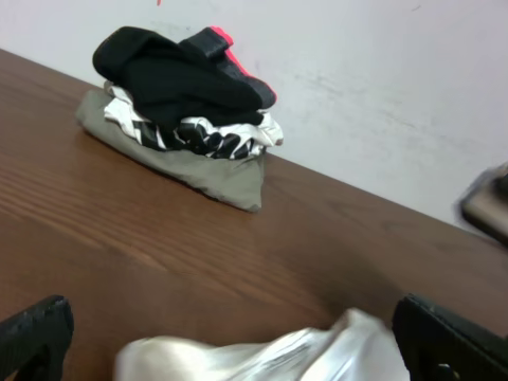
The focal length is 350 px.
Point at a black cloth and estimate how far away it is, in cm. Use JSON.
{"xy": [180, 89], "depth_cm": 41.9}
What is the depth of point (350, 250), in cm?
45.9
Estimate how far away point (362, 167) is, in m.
0.626
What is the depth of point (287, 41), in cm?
53.6
